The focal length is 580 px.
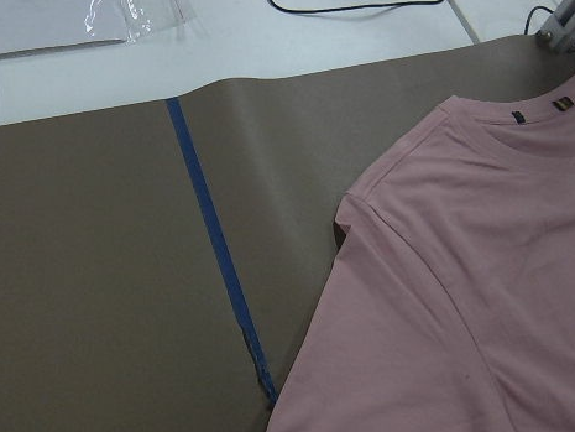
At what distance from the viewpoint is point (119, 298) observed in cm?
38.1

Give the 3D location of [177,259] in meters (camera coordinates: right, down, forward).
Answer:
(-0.078, 0.031, 0.403)

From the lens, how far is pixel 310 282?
41.3 centimetres

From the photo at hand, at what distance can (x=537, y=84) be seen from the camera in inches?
21.51

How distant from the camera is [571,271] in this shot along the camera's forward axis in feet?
1.498

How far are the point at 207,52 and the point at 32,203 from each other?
305 millimetres

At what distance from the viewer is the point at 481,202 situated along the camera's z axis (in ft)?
1.546

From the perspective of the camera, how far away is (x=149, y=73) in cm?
60.7

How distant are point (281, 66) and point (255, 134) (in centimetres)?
21.0

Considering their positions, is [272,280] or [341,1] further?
[341,1]

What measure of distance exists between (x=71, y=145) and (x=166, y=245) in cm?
11.0

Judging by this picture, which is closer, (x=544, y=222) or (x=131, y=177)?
(x=131, y=177)

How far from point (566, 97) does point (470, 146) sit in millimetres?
121

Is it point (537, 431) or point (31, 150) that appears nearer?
point (537, 431)

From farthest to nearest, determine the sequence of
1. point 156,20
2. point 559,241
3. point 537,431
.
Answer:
1. point 156,20
2. point 559,241
3. point 537,431

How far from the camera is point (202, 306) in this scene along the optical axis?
390 millimetres

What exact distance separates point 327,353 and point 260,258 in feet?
0.268

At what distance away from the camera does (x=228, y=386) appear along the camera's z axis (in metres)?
0.368

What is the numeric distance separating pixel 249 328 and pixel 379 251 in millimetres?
114

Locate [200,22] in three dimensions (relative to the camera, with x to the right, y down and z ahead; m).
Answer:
(-0.099, -0.220, 0.655)

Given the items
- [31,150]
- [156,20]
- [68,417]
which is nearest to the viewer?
[68,417]

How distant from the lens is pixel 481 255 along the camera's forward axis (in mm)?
448

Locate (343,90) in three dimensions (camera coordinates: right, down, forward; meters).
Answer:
(0.048, -0.108, 0.503)
